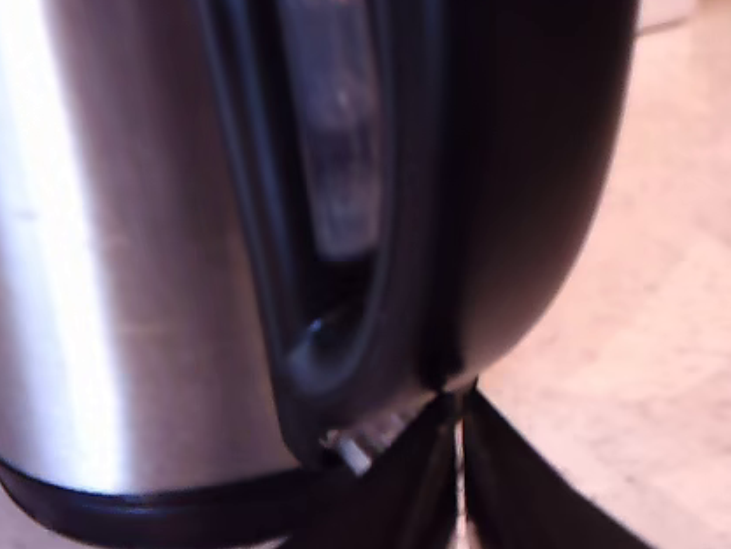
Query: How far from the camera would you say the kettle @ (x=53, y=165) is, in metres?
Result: ~0.146 metres
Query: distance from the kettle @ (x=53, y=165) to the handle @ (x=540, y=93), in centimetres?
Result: ~9.9 centimetres
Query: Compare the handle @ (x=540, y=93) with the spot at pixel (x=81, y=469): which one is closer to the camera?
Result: the handle @ (x=540, y=93)
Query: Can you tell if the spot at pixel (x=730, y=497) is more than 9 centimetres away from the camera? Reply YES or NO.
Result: YES
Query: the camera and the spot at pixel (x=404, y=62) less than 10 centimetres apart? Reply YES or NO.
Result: YES
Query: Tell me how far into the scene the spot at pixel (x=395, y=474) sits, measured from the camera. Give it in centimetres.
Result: ~10.1 centimetres
